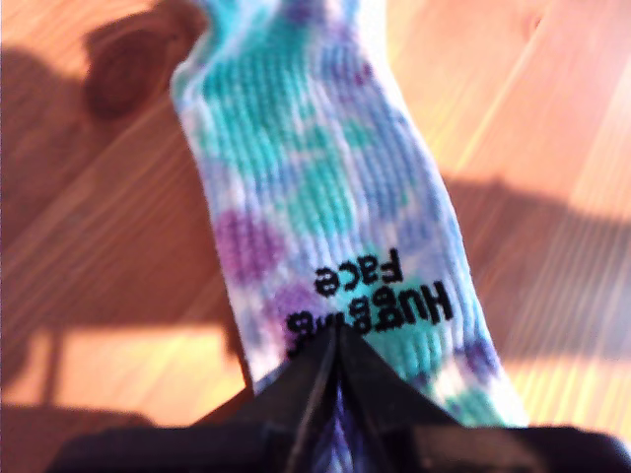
How much distance separates the camera from the spot at column 614, row 392, in metres?
0.169 meters.

How much distance separates the camera from the spot at column 593, row 306, in metres?
0.175 meters.

How much distance separates the camera from the spot at column 231, row 99, in metres?
0.141 meters.

How much distance separates the camera from the spot at column 345, row 131, in metres?
0.146 meters.

How much distance separates the camera from the spot at column 203, row 79, in metres?
0.140 meters.

How much distance separates the camera from the spot at column 192, row 21, in metres?
0.148 meters.

